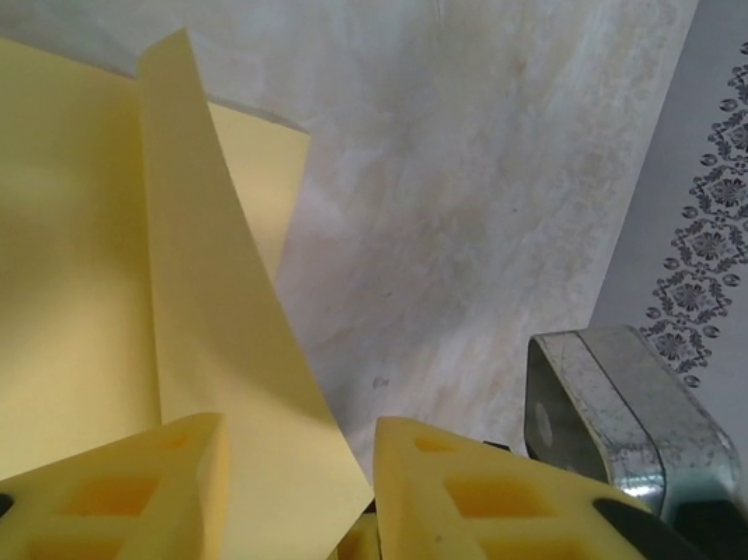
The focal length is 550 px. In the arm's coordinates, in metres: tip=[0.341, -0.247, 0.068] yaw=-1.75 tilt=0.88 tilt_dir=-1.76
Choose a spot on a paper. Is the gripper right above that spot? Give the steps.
Paper: pixel (9, 361)
Where the gripper would land: (122, 326)
Offset right in the picture ≈ -0.024 m
Offset up in the picture ≈ 0.005 m, ignoring height (the point only appears below the landing spot because of the viewpoint)
Picture right, in the arm's axes = (cos(yaw), sin(yaw)) = (cos(-1.75), sin(-1.75)) = (-0.178, -0.984)
Picture up, in the arm's axes = (-sin(yaw), cos(yaw)) = (0.984, -0.178)
Move = offset right * picture right + offset up * picture up = -0.024 * (-0.178, -0.984) + 0.005 * (0.984, -0.178) = (0.009, 0.023) m
Target = tip + move = (0.341, -0.247) + (0.009, 0.023) = (0.350, -0.224) m
Length of the move = sqrt(0.009^2 + 0.023^2) = 0.025 m
Lined up (within 0.02 m)? 0.025 >= 0.02, so no
